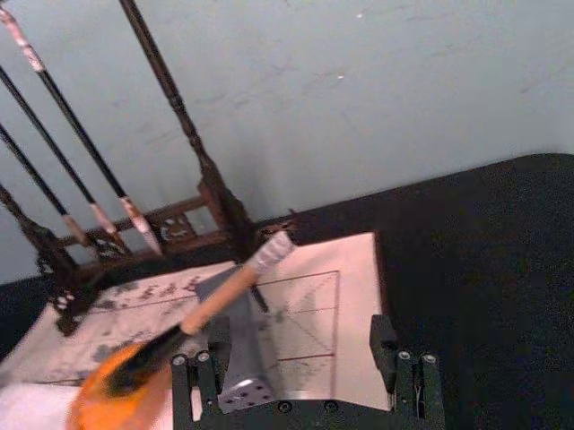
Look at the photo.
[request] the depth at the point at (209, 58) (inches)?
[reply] The point at (209, 58) has a depth from the camera of 16.1 in.
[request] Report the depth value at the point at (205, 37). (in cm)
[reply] From where the picture was taken, the point at (205, 37) is about 39.6 cm away.
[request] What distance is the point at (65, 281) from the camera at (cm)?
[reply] Along the camera's viewing axis, the point at (65, 281) is 44.8 cm out.
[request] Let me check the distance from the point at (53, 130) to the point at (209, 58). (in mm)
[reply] distance from the point at (53, 130) to the point at (209, 58) is roughly 257 mm
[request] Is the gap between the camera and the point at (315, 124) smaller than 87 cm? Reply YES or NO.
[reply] YES
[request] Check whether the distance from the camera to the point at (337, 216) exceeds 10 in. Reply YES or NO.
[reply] YES
